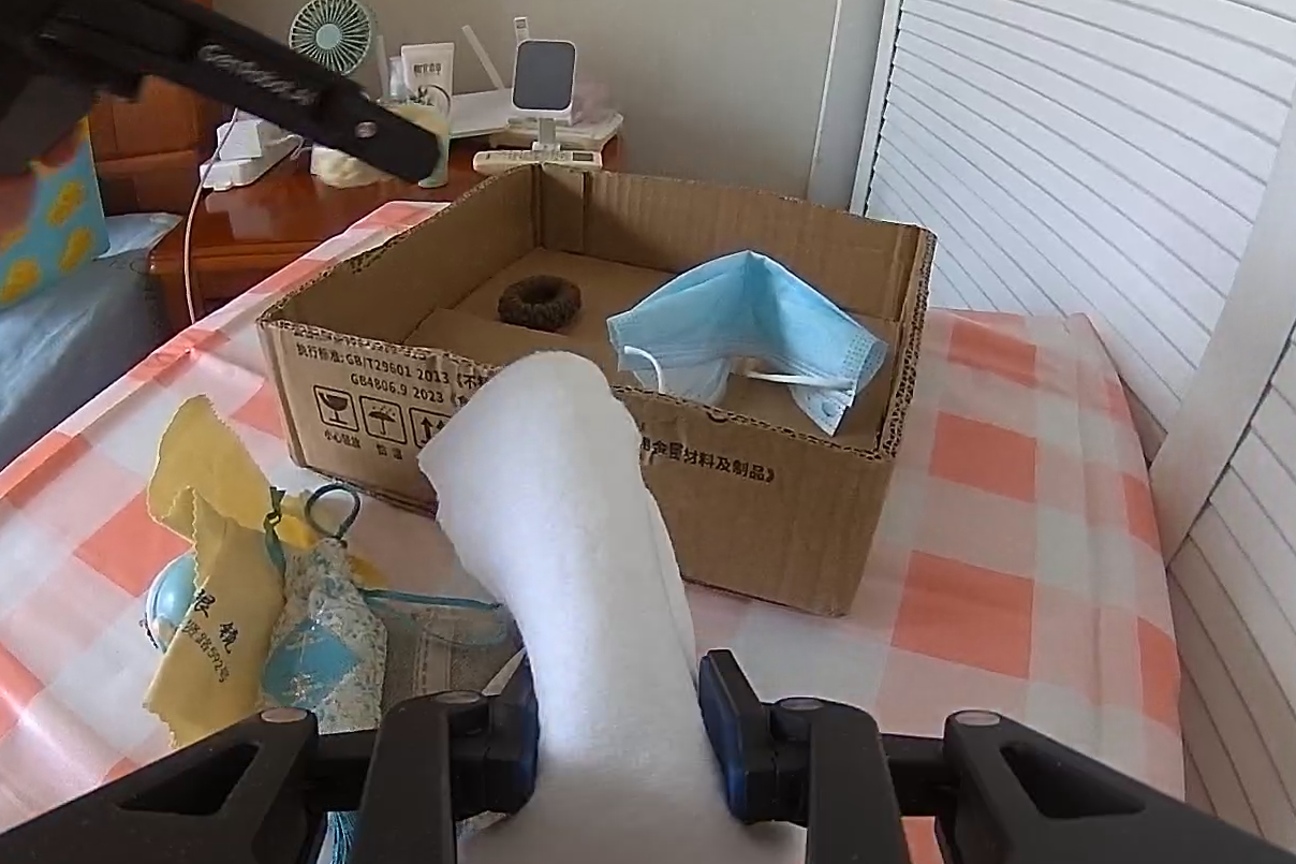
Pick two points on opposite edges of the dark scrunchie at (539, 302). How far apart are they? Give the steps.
True size ≈ 4.5 cm
Opposite edges: (499, 294), (580, 310)
Apparent size = √((580 − 499)² + (310 − 294)²) = 83 px
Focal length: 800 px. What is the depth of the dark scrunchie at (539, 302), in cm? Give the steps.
Distance from the camera = focal length × true size ÷ apparent size = 800 × 4.5 ÷ 83 = 43.4 cm
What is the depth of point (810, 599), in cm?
28.3
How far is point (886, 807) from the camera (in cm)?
7.1
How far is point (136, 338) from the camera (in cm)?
69.2
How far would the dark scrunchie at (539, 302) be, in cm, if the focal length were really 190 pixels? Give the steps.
Distance from the camera = focal length × true size ÷ apparent size = 190 × 4.5 ÷ 83 = 10.3 cm
